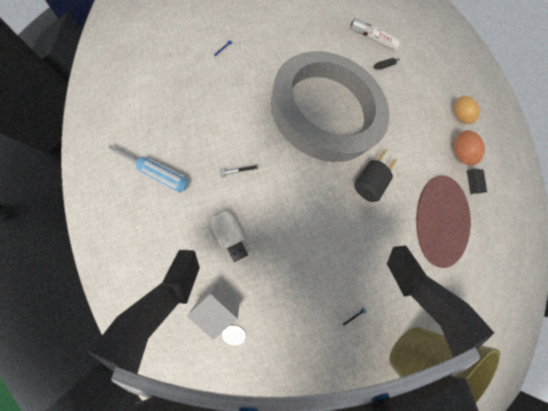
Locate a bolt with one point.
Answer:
[236,170]

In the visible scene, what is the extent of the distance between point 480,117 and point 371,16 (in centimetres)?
23.8

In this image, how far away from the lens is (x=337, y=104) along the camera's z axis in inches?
7.25

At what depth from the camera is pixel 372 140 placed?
158 millimetres

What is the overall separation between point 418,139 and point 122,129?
301 millimetres

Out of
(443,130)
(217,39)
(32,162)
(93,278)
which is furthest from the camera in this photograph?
(32,162)

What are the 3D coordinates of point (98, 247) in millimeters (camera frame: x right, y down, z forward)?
(-157, 37, 148)

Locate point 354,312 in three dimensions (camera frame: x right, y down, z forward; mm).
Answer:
(71, 95, 166)

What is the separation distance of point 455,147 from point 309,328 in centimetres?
25.4

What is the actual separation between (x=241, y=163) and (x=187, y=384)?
21.0 cm

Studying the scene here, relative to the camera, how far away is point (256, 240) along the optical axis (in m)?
0.16

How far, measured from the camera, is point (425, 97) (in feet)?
0.66

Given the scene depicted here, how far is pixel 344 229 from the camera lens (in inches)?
6.80

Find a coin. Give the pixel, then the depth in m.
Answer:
(234,335), 0.152 m

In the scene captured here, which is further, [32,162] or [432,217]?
[32,162]

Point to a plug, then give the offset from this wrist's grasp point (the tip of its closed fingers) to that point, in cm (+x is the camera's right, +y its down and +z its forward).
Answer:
(229, 235), offset (-4.4, -0.5, 5.3)

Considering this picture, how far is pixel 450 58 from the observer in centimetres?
22.7

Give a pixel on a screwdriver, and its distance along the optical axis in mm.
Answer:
[157,171], 148 mm

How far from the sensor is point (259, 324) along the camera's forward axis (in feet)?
0.52

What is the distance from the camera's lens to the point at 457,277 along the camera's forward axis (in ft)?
0.60

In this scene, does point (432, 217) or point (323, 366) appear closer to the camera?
point (323, 366)

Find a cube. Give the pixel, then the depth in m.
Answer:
(214, 312), 0.131 m
